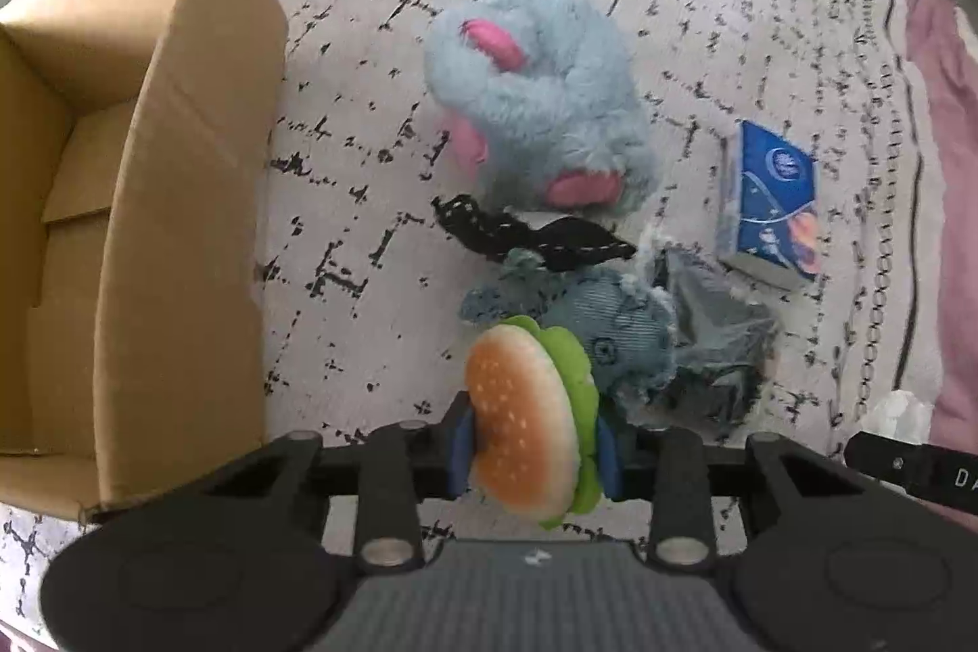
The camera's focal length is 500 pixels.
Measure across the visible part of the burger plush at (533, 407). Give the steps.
Actual span ≈ 5.9 cm
Edges: (526, 316), (543, 525)
Span in pixels = sqrt((543 - 526)^2 + (525 - 316)^2) = 210 px
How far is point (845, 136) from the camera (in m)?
0.274
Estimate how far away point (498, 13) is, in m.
0.175
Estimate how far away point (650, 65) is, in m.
0.250
